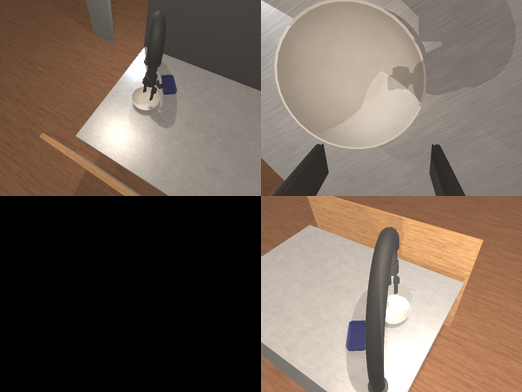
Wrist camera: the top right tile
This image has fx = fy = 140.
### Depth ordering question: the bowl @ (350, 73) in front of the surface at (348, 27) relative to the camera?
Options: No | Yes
No

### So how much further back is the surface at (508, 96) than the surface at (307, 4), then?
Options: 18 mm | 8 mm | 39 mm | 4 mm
39 mm

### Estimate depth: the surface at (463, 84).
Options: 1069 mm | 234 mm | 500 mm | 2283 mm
234 mm

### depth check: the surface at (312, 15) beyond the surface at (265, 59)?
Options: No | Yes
No

